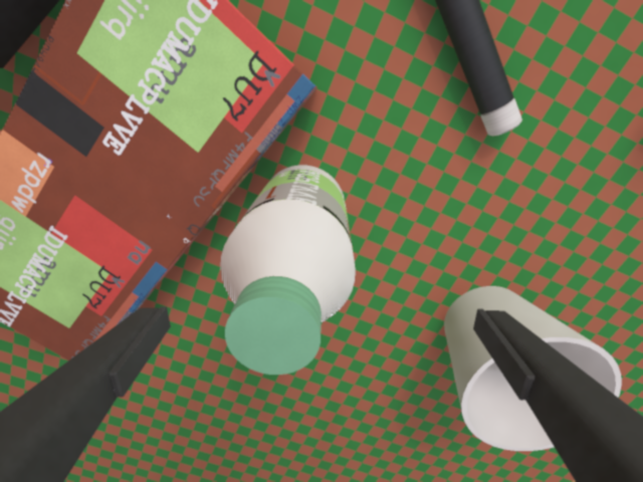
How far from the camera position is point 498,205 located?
0.23 m

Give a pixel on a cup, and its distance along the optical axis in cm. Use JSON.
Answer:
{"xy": [491, 389], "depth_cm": 24.7}

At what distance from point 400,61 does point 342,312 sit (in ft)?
0.59

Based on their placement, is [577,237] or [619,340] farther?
[619,340]

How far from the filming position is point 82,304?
22.9 centimetres

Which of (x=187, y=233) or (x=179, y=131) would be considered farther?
(x=187, y=233)

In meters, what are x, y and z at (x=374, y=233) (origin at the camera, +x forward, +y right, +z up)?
(0.241, 0.038, 0.005)

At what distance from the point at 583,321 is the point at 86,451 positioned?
1.538 feet

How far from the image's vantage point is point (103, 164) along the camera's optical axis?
19.2cm

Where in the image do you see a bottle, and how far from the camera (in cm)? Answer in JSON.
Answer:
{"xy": [286, 270], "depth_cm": 11.7}

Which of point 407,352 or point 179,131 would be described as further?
point 407,352

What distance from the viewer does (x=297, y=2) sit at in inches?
7.41

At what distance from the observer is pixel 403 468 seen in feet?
1.11

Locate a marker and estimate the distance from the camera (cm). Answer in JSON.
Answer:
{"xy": [480, 63], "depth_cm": 18.2}

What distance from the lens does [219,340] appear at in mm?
280

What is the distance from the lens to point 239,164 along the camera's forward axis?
7.49 inches

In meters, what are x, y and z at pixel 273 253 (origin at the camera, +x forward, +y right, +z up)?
(0.121, -0.017, -0.004)

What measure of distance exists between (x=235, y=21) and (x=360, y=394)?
288 millimetres

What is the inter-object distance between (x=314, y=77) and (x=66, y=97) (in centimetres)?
13.5

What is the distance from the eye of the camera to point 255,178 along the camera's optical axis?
0.745 feet

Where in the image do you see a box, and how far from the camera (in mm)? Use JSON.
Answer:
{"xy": [128, 155], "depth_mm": 189}
